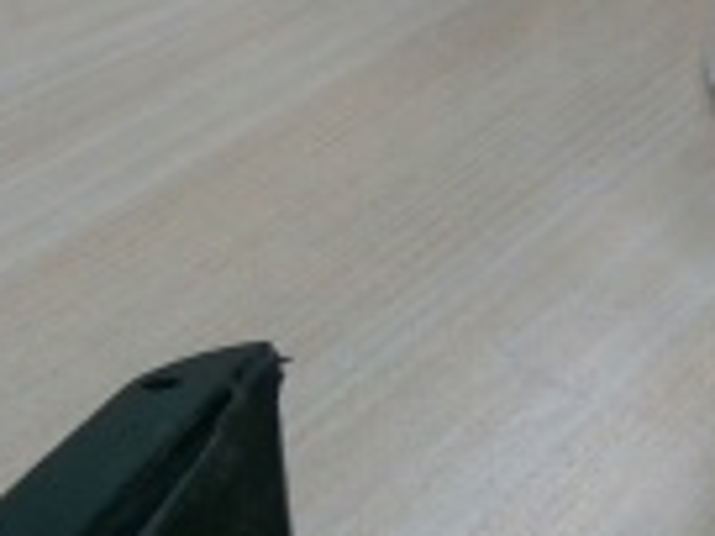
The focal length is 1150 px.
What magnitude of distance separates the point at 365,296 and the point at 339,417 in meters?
0.023

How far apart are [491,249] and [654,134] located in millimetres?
42

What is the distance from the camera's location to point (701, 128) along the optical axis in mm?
203

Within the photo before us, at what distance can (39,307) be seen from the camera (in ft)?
0.596

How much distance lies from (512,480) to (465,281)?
37mm

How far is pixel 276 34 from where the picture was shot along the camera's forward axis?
225 millimetres

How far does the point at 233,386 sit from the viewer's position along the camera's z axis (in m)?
0.090

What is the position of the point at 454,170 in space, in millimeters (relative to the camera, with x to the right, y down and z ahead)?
(17, -17, 198)

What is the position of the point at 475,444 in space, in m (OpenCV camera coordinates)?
(0.017, 0.025, 0.160)

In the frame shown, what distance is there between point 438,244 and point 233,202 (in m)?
0.034

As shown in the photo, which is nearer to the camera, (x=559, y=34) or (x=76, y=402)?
(x=76, y=402)

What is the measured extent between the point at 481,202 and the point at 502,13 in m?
0.054

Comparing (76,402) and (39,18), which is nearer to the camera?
(76,402)

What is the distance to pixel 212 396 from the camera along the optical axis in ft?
0.289

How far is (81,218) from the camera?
194mm

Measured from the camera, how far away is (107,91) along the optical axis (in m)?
0.214

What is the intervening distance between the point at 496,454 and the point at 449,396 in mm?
12

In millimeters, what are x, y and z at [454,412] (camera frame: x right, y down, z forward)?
(14, 21, 164)

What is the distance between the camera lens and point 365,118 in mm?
207

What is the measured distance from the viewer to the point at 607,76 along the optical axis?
21.4 cm
